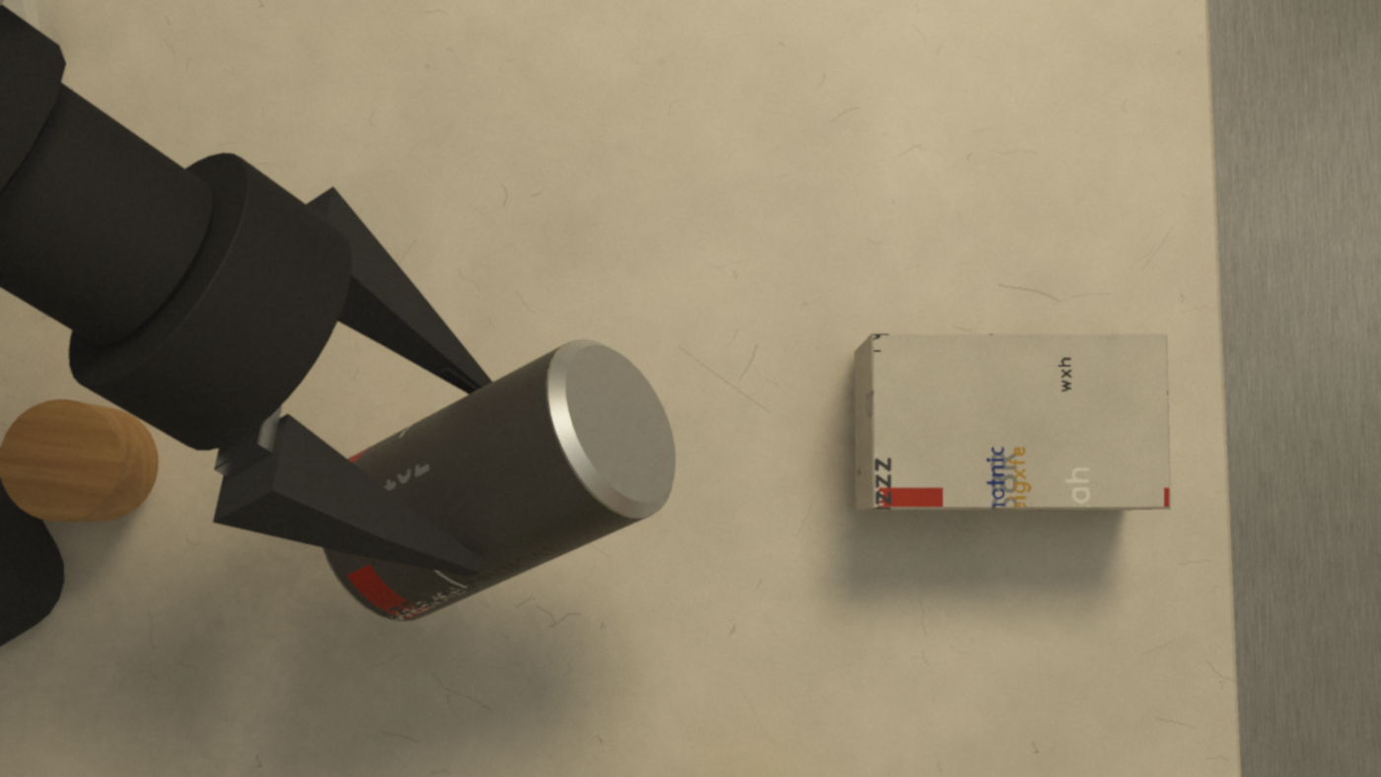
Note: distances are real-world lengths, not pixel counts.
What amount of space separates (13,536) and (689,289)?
1.036ft

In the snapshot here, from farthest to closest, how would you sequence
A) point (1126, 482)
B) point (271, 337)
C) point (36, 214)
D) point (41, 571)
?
point (41, 571) > point (1126, 482) > point (271, 337) > point (36, 214)

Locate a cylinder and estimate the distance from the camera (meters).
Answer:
(78, 461), 0.700 meters

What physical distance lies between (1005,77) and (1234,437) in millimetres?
848

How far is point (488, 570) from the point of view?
1.940 ft

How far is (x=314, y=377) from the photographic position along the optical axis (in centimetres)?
75.3

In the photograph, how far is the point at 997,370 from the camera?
0.68 metres

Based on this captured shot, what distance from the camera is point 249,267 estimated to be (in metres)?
0.49

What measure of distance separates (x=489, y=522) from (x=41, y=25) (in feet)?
1.11

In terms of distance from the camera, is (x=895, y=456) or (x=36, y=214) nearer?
(x=36, y=214)

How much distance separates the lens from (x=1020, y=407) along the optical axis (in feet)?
2.23

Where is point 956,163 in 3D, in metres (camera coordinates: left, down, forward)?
(-0.120, -0.102, 0.760)

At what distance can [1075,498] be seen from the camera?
67.6 centimetres

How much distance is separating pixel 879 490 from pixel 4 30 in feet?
1.21

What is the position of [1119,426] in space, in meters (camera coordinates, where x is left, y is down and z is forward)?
(-0.172, 0.015, 0.678)

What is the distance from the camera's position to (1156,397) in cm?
67.9

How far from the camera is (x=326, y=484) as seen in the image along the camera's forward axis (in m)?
0.52

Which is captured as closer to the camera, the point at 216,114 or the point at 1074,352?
the point at 1074,352
